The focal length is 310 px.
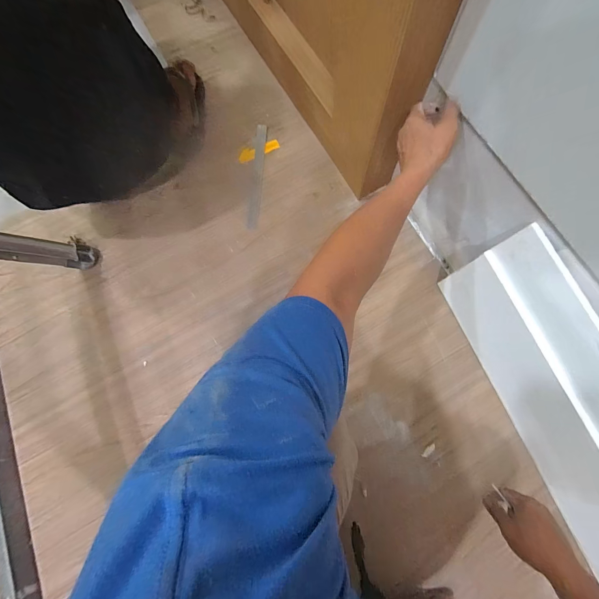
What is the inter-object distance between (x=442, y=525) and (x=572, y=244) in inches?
22.02

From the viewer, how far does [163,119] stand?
711 millimetres

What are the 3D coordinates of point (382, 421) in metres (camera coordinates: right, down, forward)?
(0.176, 0.254, 0.642)

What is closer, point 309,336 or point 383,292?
point 309,336

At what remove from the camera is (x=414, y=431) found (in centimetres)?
63.5

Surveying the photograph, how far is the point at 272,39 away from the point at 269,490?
3.011 ft

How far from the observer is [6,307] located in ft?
2.373

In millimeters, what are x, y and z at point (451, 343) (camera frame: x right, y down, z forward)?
(336, 96, 660)

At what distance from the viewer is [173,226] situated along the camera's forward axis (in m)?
0.755

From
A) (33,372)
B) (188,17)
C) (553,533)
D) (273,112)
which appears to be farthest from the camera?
(188,17)

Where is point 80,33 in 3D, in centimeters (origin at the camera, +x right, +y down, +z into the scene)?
(-38.3, -47.0, 56.1)

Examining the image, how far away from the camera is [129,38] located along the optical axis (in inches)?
23.84

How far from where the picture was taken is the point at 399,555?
1.900 ft

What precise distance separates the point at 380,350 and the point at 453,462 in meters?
0.262

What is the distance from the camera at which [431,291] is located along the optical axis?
693mm

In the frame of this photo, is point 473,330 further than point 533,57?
Yes

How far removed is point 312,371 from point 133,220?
0.695m

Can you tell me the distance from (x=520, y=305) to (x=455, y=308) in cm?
16.4

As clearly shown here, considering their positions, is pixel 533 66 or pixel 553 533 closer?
pixel 533 66

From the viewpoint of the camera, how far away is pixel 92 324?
0.709 metres

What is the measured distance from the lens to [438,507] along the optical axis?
0.601m

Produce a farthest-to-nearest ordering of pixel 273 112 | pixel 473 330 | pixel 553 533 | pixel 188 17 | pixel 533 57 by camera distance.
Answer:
pixel 188 17, pixel 273 112, pixel 473 330, pixel 553 533, pixel 533 57
